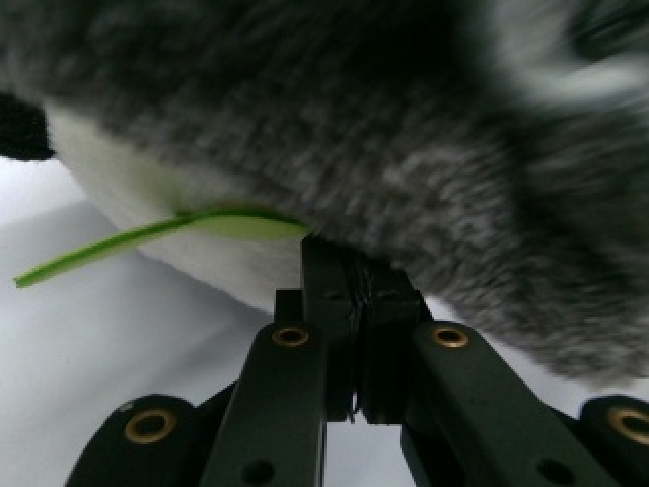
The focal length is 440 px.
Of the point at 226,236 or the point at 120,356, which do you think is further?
the point at 120,356

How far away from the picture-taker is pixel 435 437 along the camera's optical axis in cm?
7.2

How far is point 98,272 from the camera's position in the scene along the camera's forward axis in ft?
0.505

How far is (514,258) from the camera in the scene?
10.0cm

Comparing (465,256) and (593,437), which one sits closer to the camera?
(593,437)

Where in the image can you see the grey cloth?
[382,151]

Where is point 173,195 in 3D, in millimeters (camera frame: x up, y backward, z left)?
(11, -98, 34)

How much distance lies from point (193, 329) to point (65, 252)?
5.3 centimetres

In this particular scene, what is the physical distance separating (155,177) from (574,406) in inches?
8.64

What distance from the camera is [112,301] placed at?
15.1cm

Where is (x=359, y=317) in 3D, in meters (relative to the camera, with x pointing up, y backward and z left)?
(-0.013, -0.081, -0.006)

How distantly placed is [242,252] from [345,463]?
0.091 metres

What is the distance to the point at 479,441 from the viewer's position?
0.171 feet

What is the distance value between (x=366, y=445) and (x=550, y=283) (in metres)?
0.096

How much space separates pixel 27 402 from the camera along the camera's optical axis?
0.408ft

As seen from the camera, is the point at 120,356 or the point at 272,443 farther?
the point at 120,356

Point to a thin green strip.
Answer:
[138,234]

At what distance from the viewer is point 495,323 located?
114mm

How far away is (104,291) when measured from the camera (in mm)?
152
